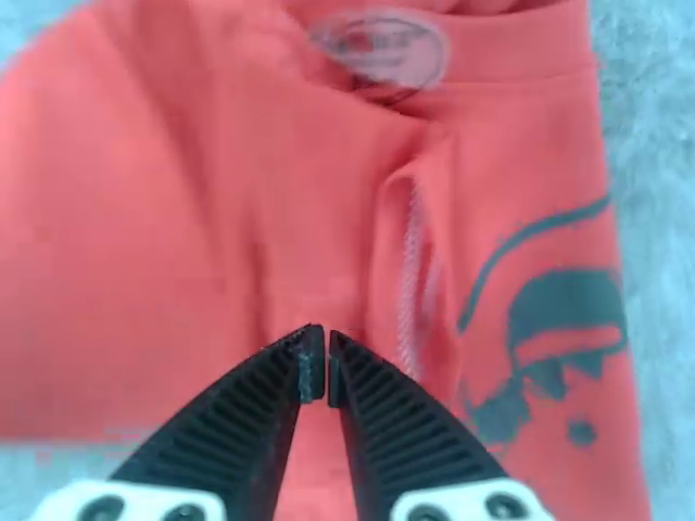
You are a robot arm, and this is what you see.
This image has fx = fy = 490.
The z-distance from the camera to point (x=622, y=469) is 0.17 meters.
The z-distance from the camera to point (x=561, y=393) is 0.16 meters.
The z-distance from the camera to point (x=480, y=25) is 0.12 meters.
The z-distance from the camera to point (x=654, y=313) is 0.16 meters.
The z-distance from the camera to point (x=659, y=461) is 0.18 meters.
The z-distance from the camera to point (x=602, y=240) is 0.15 meters.
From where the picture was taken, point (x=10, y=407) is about 0.16 meters away.
